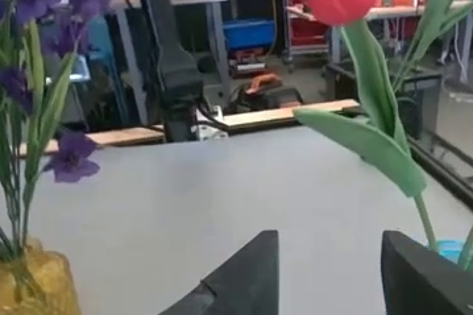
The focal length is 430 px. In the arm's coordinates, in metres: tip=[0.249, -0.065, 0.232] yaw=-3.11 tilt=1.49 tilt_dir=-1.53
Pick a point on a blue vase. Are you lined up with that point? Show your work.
Blue vase: at (451, 244)
Going straight down, the gripper lands: below the picture
Gap right in the picture ≈ 0.090 m
Gap up in the picture ≈ 0.152 m
Picture right, in the arm's axes = (cos(yaw), sin(yaw)) = (cos(-3.11), sin(-3.11)) = (-1.000, -0.032)
Picture up, in the arm's axes = (-sin(yaw), cos(yaw)) = (0.032, -1.000)
Move = gap right × picture right + gap up × picture up = 0.090 × (-1.000, -0.032) + 0.152 × (0.032, -1.000) = (-0.085, -0.155) m
Goal = tip + move = (0.249, -0.065) + (-0.085, -0.155) = (0.164, -0.220) m
Distance to move = √((-0.085)² + (-0.155)²) = 0.177 m
Lined up (within 0.02 m)? 0.177 ≥ 0.02, so no
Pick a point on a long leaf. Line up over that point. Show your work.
Long leaf: at (345, 131)
Going straight down, the gripper lands: below the picture
Gap right in the picture ≈ 0.013 m
Gap up in the picture ≈ 0.083 m
Picture right, in the arm's axes = (cos(yaw), sin(yaw)) = (cos(-3.11), sin(-3.11)) = (-1.000, -0.032)
Picture up, in the arm's axes = (-sin(yaw), cos(yaw)) = (0.032, -1.000)
Move = gap right × picture right + gap up × picture up = 0.013 × (-1.000, -0.032) + 0.083 × (0.032, -1.000) = (-0.010, -0.083) m
Goal = tip + move = (0.249, -0.065) + (-0.010, -0.083) = (0.239, -0.148) m
Distance to move = √((-0.010)² + (-0.083)²) = 0.084 m
Lined up already (within 0.02 m)? 0.084 ≥ 0.02, so no
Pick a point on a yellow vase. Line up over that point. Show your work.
Yellow vase: at (25, 309)
Going straight down, the gripper lands: below the picture
Gap right in the picture ≈ -0.245 m
Gap up in the picture ≈ 0.176 m
Picture right, in the arm's axes = (cos(yaw), sin(yaw)) = (cos(-3.11), sin(-3.11)) = (-1.000, -0.032)
Picture up, in the arm's axes = (-sin(yaw), cos(yaw)) = (0.032, -1.000)
Move = gap right × picture right + gap up × picture up = -0.245 × (-1.000, -0.032) + 0.176 × (0.032, -1.000) = (0.251, -0.168) m
Goal = tip + move = (0.249, -0.065) + (0.251, -0.168) = (0.500, -0.233) m
Distance to move = √(0.251² + (-0.168)²) = 0.302 m
Lined up already (within 0.02 m)? 0.302 ≥ 0.02, so no
